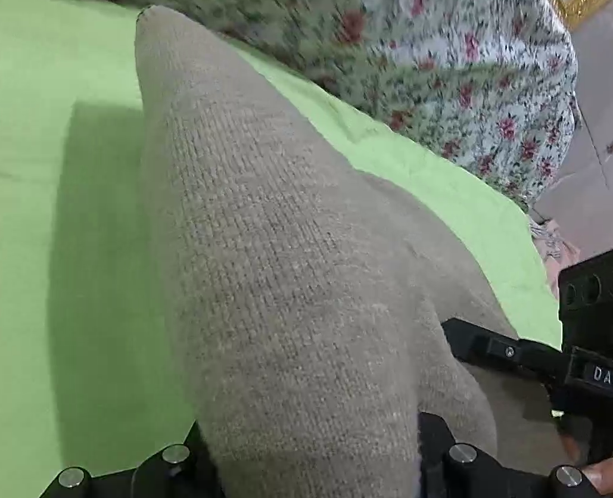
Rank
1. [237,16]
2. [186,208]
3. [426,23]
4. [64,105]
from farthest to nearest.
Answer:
[426,23] > [237,16] > [64,105] > [186,208]

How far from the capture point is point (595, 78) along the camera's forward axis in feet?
3.155

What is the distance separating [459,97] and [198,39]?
517 mm

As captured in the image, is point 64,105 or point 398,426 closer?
point 398,426

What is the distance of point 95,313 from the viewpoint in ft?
0.501

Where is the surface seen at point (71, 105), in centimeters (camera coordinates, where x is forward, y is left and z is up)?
(19.9, 15.8, 10.2)

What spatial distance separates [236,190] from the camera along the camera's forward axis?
0.094 metres

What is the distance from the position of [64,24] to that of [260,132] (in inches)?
10.67

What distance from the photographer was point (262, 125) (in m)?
0.112

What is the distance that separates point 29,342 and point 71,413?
0.036 m

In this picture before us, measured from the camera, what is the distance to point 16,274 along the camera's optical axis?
132 millimetres

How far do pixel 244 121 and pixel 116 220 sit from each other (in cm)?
11.4

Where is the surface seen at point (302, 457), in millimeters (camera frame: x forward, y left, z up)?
(63, 1, -40)

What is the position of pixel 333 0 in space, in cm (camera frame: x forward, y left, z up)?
(33.6, -2.6, 27.4)

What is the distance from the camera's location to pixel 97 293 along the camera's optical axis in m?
0.158

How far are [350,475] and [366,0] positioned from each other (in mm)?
432

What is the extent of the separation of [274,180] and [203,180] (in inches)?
0.76

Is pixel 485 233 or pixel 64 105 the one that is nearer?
pixel 64 105

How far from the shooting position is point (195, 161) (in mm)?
100

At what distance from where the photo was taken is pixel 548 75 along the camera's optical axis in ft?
1.878

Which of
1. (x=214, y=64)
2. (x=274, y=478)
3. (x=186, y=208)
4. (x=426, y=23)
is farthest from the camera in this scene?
(x=426, y=23)

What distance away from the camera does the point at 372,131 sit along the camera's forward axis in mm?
470

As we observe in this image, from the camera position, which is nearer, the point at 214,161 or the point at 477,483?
the point at 477,483
